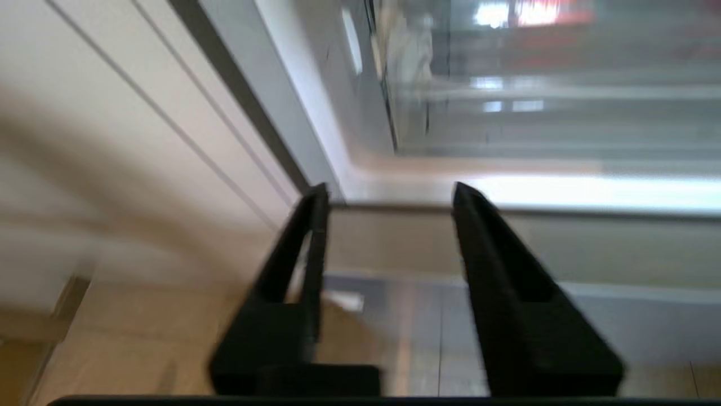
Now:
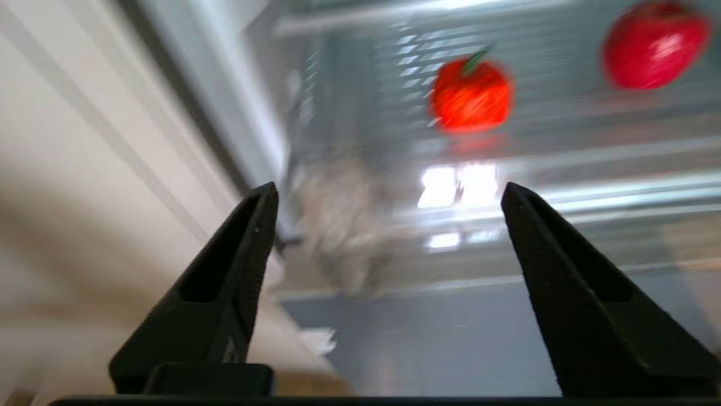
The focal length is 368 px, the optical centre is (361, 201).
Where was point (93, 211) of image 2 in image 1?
[118, 152]
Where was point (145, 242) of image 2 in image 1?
[174, 183]
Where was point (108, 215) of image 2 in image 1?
[133, 156]
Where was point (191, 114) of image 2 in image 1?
[212, 62]
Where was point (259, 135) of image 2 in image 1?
[293, 95]
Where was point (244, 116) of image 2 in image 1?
[274, 74]
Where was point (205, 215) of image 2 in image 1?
[234, 165]
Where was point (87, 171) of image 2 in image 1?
[104, 114]
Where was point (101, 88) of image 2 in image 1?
[100, 26]
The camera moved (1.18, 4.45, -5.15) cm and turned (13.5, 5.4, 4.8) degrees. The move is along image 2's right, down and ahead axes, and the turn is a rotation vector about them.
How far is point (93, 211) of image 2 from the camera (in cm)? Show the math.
Match in image 1: (118, 152)
Lens distortion: small
Corrected for the turn = (118, 152) rotated by (-13.5, -5.4, -4.8) degrees = (64, 262)
Disparity in y = 262 − 211 = 51 px
Pixels from centre = 262 − 201 = 61 px
Depth = (focal length × move down − pixels from centre × move ahead) / disparity = (368 × 4.45 − 61 × (-5.15)) / 51 = (1637.6 − (-314.15)) / 51 = 1951.75 / 51 = 38.3 cm
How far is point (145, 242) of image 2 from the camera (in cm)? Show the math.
Match in image 1: (174, 183)
Lens distortion: small
Corrected for the turn = (174, 183) rotated by (-13.5, -5.4, -4.8) degrees = (126, 291)
Disparity in y = 291 − 242 = 49 px
Pixels from centre = 291 − 201 = 90 px
Depth = (focal length × move down − pixels from centre × move ahead) / disparity = (368 × 4.45 − 90 × (-5.15)) / 49 = (1637.6 − (-463.5)) / 49 = 2101.1 / 49 = 42.9 cm
